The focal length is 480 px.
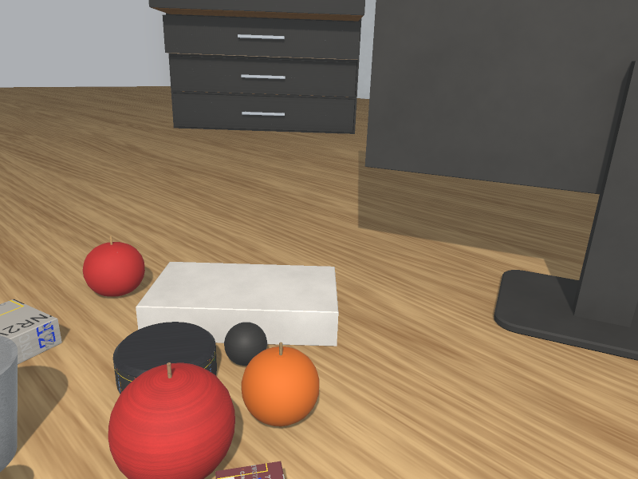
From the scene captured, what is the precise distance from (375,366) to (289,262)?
10.47 inches

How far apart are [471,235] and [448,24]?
392 millimetres

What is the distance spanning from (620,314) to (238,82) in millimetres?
1689

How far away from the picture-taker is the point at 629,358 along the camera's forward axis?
18.91 inches

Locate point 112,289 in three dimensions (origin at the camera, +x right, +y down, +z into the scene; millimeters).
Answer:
(-234, 57, 545)

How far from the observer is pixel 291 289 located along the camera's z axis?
1.693 feet

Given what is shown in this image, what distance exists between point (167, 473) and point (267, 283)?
26.0 cm

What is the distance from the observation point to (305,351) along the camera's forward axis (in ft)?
1.56

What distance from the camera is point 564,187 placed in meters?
0.53

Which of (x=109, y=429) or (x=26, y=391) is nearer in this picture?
(x=109, y=429)

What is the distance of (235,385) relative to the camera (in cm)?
42.1

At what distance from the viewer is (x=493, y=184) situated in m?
1.20

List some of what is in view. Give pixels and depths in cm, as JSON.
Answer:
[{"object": "box", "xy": [247, 296], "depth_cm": 49.7}, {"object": "ball", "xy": [244, 342], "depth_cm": 43.0}]

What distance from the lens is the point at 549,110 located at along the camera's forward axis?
0.52 metres

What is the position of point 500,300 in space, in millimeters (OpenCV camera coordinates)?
(216, 73, 573)

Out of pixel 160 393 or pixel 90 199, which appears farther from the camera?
pixel 90 199

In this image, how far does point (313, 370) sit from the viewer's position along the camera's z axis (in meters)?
0.37

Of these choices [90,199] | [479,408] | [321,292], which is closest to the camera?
[479,408]
